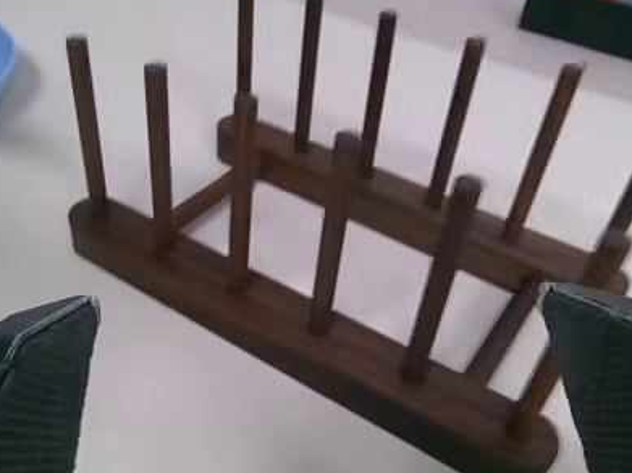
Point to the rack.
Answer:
[346, 260]

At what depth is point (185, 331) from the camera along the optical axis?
0.254m

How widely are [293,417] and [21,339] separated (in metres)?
0.163

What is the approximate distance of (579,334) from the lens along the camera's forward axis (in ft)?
0.314

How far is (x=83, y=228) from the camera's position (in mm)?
276

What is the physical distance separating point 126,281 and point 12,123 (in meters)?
0.159

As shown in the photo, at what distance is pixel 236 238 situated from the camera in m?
0.243

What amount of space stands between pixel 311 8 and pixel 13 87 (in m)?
0.212

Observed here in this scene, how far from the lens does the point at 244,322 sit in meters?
0.243

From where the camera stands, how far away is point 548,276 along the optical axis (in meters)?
0.283

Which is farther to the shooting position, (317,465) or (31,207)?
(31,207)

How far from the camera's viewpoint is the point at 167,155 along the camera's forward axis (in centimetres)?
25.0

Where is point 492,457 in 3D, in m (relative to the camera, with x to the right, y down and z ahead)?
(0.056, 0.071, 0.205)

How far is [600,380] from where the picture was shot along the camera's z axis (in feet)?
0.291

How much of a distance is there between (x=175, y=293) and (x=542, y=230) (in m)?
0.199

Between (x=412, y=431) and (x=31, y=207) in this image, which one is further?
(x=31, y=207)

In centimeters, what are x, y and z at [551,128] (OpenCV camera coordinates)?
(9.8, -4.5, 27.6)

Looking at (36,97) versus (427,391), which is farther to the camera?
(36,97)
